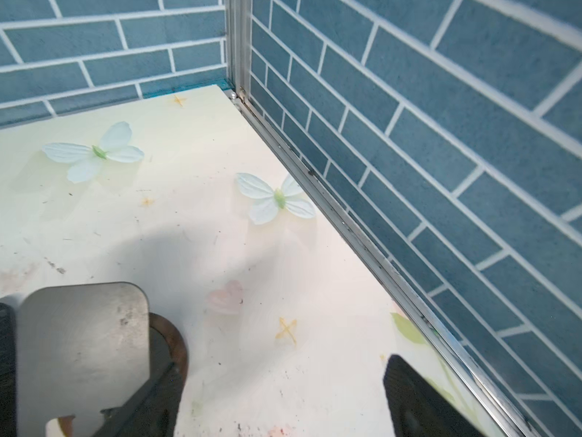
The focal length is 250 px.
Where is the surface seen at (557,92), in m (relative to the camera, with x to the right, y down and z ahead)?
(0.177, -0.078, 0.177)

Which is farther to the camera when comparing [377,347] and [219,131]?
[219,131]

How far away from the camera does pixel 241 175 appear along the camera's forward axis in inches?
13.45

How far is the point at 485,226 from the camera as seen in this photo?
24.0 cm

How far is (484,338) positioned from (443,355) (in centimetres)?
5.6

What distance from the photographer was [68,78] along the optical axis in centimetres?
34.8

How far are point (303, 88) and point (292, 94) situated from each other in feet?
0.100

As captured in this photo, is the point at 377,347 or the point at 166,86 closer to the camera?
the point at 377,347

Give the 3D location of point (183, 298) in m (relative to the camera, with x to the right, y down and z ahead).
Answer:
(-0.107, 0.074, 0.237)

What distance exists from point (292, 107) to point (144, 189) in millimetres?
258

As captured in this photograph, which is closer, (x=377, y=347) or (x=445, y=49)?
(x=445, y=49)

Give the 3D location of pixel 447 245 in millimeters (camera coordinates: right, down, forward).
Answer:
(168, 27, 277)

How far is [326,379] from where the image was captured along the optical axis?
0.223m

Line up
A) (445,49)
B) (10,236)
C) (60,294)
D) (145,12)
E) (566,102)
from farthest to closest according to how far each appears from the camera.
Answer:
(145,12) > (10,236) > (445,49) > (566,102) > (60,294)

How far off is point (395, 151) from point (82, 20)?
427mm

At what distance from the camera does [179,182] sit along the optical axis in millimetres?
316

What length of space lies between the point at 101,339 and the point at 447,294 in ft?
1.106

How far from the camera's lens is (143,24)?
1.185ft

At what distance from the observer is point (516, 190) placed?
8.35 inches

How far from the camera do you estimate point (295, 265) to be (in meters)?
0.281

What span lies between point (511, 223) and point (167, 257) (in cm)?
32.4

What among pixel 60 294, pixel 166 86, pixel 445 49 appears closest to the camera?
pixel 60 294

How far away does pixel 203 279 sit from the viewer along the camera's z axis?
0.825ft
